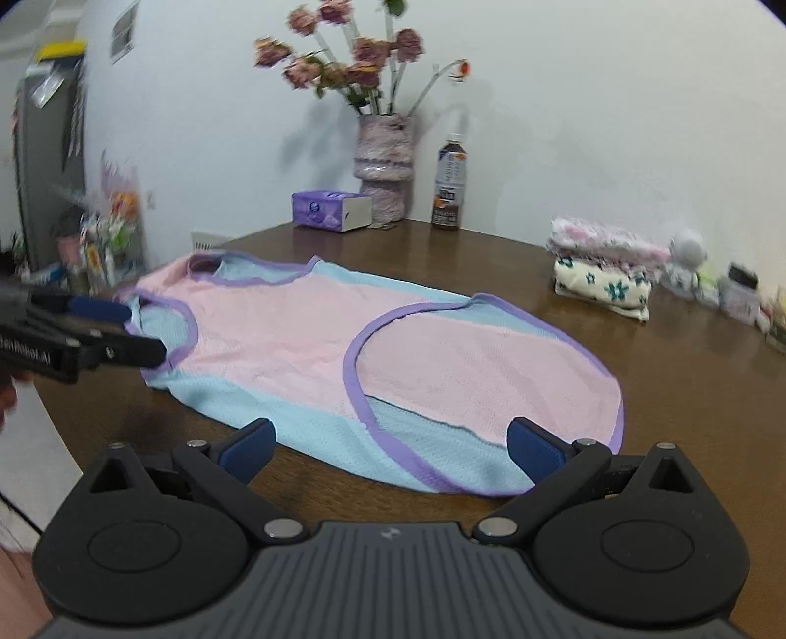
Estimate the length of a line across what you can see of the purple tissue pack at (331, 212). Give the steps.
Actual size ≈ 7.4 cm
Edges: (330, 230), (333, 191)
Size in the image = √((333 − 330)² + (230 − 191)²) = 39 px
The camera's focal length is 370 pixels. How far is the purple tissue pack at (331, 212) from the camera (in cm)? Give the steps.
Distance = focal length × actual size ÷ size in the image = 370 × 7.4 ÷ 39 = 70.2 cm
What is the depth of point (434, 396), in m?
0.268
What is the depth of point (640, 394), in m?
0.282
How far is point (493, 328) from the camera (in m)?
0.367
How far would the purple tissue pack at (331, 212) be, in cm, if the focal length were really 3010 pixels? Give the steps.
Distance = focal length × actual size ÷ size in the image = 3010 × 7.4 ÷ 39 = 571.1 cm
